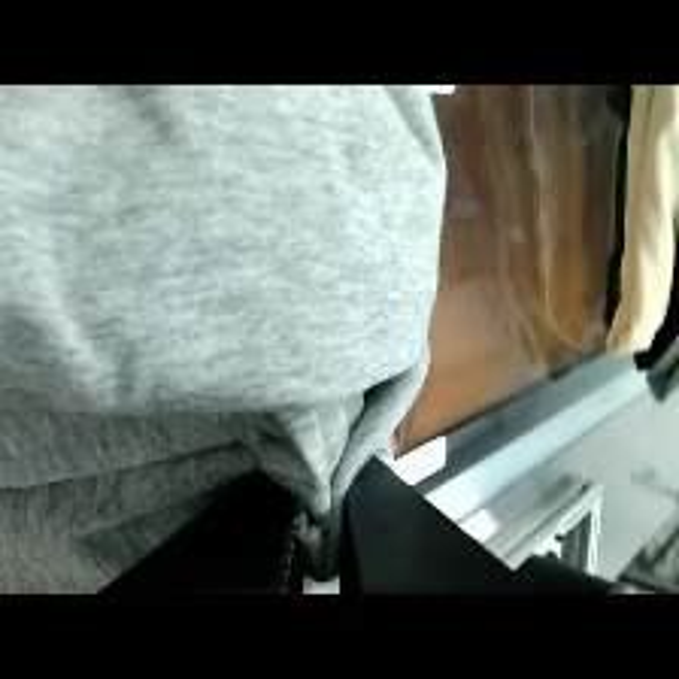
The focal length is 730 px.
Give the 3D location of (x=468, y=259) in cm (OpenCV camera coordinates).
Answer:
(9.7, -5.9, 46.8)

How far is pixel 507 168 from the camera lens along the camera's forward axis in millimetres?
483

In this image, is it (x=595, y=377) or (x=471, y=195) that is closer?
(x=471, y=195)

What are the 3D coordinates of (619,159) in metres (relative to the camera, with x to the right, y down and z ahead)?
(0.242, -0.154, 0.581)

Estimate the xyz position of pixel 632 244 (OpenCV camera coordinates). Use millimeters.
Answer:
(248, -84, 572)

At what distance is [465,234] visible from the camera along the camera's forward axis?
46.0 centimetres

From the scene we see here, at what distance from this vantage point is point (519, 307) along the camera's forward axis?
0.532 m

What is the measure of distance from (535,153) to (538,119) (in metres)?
0.022

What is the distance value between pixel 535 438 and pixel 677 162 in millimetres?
238

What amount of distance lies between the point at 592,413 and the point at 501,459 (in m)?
0.171

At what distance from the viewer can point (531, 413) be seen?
0.584m

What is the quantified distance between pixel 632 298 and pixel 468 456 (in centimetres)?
20.2

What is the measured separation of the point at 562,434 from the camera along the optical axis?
0.637 m

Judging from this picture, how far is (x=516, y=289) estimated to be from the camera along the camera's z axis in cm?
52.4

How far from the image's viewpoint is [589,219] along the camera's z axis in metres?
0.592

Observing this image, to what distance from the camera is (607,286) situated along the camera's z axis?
2.125 feet

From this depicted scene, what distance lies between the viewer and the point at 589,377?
657mm

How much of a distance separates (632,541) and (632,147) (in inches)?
19.66

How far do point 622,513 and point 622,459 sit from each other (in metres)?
0.077

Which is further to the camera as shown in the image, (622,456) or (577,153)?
(622,456)

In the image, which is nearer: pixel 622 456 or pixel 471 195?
pixel 471 195
